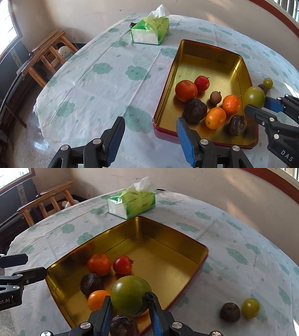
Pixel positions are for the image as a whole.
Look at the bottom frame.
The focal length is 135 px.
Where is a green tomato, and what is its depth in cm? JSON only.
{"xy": [130, 295], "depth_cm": 10.3}
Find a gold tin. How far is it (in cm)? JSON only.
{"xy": [175, 267], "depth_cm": 24.4}
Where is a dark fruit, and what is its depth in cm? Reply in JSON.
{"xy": [230, 311], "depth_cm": 15.4}
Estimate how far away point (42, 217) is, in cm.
153.4
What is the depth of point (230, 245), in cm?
28.4
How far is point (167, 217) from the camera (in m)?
0.380
